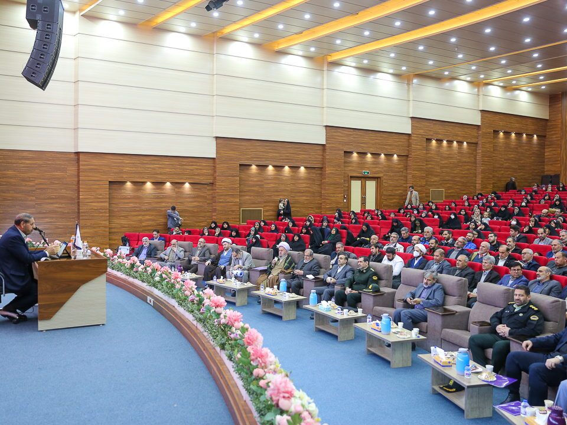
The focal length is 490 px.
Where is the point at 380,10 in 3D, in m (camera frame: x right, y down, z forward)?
(2.44, -5.08, 12.41)

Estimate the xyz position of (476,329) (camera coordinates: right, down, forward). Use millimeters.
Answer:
(1843, 1122, 4737)

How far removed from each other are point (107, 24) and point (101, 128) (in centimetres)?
274

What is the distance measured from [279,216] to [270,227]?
2485 mm

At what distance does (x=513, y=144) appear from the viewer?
21466mm

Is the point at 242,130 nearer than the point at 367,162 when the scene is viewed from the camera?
Yes

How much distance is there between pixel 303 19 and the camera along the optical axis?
12.8m

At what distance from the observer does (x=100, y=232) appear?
512 inches

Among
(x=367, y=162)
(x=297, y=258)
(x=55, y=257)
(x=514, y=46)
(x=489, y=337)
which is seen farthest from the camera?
(x=367, y=162)

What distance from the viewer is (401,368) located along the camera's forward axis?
4885 mm

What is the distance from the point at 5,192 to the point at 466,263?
10.9m

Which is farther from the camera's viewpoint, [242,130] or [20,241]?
[242,130]

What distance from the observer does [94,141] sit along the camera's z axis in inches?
502

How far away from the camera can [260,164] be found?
1547 centimetres

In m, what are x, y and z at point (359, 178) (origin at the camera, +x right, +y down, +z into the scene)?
(2.75, -1.22, 17.70)

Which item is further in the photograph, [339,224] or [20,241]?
[339,224]

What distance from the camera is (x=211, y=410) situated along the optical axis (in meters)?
3.47

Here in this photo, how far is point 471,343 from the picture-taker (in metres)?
4.57

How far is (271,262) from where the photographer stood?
855 cm

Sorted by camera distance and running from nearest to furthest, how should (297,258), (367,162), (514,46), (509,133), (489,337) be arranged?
(489,337), (297,258), (514,46), (367,162), (509,133)

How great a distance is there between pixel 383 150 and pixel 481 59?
433 cm

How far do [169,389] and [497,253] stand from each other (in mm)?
6006

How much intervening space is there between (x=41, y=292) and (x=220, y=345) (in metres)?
2.21
